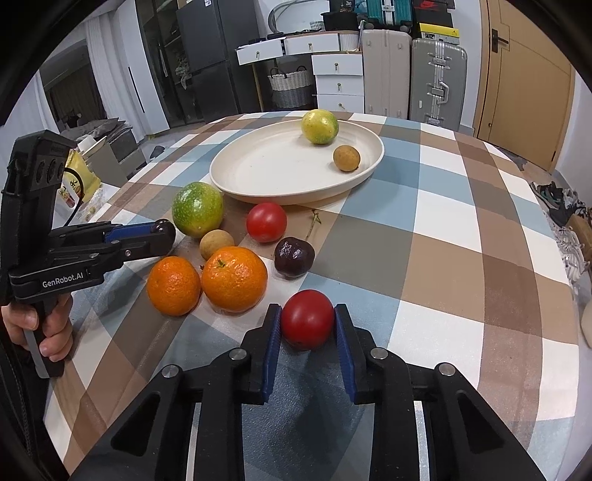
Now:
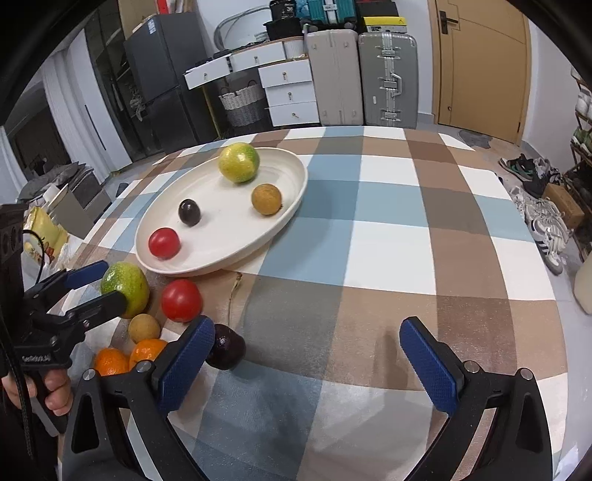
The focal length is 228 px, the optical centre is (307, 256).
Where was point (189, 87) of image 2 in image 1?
[240, 63]
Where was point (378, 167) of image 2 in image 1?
[434, 156]
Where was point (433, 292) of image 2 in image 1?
[480, 251]
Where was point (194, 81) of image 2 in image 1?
[245, 58]
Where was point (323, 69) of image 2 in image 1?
[375, 66]
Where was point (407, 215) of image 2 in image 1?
[458, 195]
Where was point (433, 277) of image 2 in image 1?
[479, 241]
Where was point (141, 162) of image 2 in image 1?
[180, 129]
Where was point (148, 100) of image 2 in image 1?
[194, 69]
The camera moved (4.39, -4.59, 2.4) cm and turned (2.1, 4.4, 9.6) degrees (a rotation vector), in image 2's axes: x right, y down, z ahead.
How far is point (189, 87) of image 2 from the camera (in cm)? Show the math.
In image 1: (240, 63)
Lens distortion: too large to triangulate
Depth: about 120.0 cm
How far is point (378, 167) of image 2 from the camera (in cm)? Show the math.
In image 1: (434, 156)
Lens distortion: too large to triangulate
Depth: about 23.9 cm
